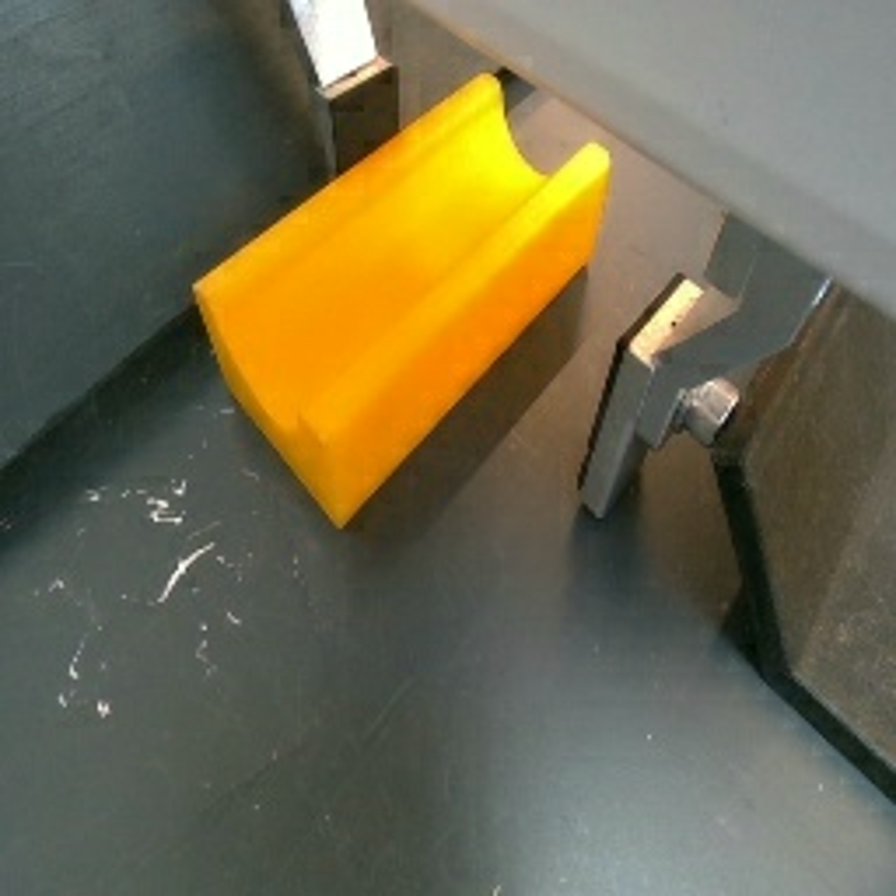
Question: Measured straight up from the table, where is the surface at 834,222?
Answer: Approximately 7.7 centimeters

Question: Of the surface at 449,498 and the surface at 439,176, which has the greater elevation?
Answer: The surface at 439,176

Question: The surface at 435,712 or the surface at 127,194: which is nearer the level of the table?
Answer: The surface at 435,712

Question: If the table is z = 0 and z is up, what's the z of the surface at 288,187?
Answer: Approximately 1.6 centimeters

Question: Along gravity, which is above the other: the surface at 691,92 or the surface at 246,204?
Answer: The surface at 691,92

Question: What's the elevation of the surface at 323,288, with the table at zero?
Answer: Approximately 2.1 centimeters

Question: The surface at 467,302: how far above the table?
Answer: Approximately 2.4 centimeters

